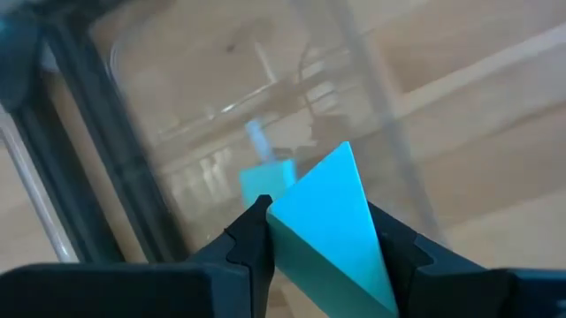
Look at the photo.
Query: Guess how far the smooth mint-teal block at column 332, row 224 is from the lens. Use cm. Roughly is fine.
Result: 8
